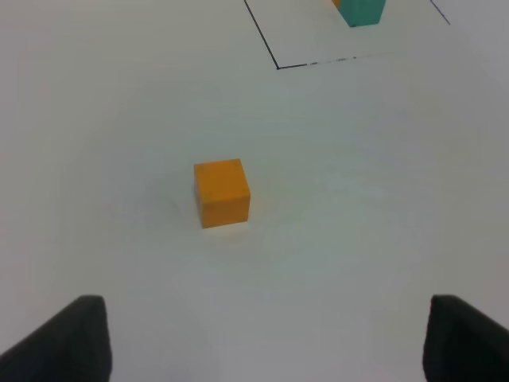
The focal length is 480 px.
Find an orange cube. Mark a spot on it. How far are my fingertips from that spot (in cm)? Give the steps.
Where the fingertips would meet: at (272, 311), depth ~ 12.4 cm
Orange cube: at (221, 193), depth ~ 38.1 cm
Ahead = object depth - fingertip depth = 38.1 - 12.4 = 25.7 cm
Right of the fingertips ~ -3.3 cm
Down from the fingertips ~ -3.0 cm
Total distance = sqrt(ahead**2 + right**2 + down**2) = sqrt(25.7**2 + (-3.3)**2 + (-3.0)**2) = 26.1 cm
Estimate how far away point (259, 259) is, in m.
0.396
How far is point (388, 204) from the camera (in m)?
0.438
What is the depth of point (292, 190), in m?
0.438
